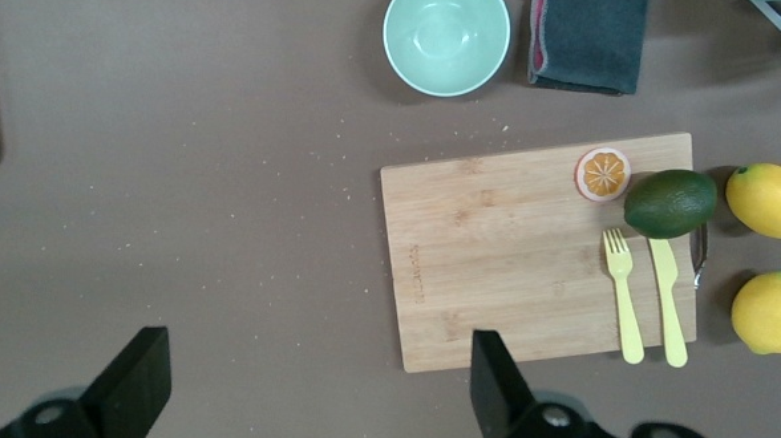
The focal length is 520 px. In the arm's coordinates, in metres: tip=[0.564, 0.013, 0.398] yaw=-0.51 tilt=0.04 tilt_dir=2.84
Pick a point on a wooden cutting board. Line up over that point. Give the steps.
Wooden cutting board: at (496, 248)
Spot straight below the gripper: (358, 164)
Gap right in the image ≈ 0.148 m
Gap up in the image ≈ -0.093 m
Image right, in the arm's axes = (cos(yaw), sin(yaw)) = (cos(-0.51), sin(-0.51)) = (0.873, -0.488)
Image up, in the arm's axes = (-sin(yaw), cos(yaw)) = (0.488, 0.873)
Move = gap right · image right + gap up · image up = 0.148 · (0.873, -0.488) + (-0.093) · (0.488, 0.873) = (0.084, -0.153) m
Goal = tip + move = (0.564, 0.013) + (0.084, -0.153) = (0.648, -0.140) m
Length of the move = √(0.084² + (-0.153)²) = 0.175 m
Already lined up (within 0.02 m)? 0.175 ≥ 0.02, so no
